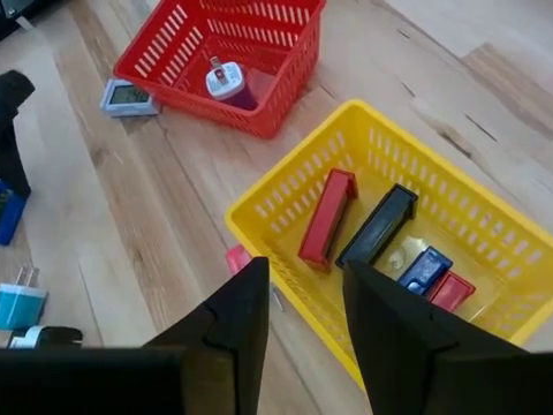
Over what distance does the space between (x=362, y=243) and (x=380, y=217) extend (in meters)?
0.02

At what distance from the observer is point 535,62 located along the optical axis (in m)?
0.27

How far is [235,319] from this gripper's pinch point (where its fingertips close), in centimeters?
4.5

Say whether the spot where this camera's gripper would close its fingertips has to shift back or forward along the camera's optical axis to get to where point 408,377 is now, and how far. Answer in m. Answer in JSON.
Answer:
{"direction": "back", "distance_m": 0.043}

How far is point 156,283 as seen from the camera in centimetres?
29.3

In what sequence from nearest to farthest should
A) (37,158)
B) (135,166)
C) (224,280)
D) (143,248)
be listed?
1. (224,280)
2. (143,248)
3. (135,166)
4. (37,158)

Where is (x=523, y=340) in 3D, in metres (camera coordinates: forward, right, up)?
(0.164, 0.109, -0.059)

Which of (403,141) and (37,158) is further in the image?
(37,158)

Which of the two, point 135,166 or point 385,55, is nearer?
point 385,55

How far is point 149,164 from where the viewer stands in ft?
1.12

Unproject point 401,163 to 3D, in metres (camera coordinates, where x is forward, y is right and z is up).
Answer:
(0.235, 0.078, 0.028)

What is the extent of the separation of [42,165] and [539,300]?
431 millimetres

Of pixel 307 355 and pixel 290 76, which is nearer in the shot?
pixel 307 355

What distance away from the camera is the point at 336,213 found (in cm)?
23.5

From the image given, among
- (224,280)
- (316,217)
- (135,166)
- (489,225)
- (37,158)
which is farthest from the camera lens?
(37,158)

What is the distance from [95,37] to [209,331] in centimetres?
48.3

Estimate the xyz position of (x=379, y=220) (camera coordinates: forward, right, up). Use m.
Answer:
(0.225, 0.062, -0.008)

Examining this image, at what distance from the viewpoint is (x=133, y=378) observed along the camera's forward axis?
0.04 metres

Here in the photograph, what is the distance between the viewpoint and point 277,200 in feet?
0.81

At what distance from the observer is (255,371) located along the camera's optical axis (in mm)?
79

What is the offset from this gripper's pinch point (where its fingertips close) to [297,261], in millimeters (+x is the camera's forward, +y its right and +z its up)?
(155, 6, -19)

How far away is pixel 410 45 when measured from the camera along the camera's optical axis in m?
0.31

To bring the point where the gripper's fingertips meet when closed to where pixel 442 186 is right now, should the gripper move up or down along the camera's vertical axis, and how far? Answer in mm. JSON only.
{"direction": "up", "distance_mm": 31}

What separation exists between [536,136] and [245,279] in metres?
0.26

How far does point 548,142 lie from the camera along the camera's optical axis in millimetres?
249

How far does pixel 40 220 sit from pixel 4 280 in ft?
0.20

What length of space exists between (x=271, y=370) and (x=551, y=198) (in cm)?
21.0
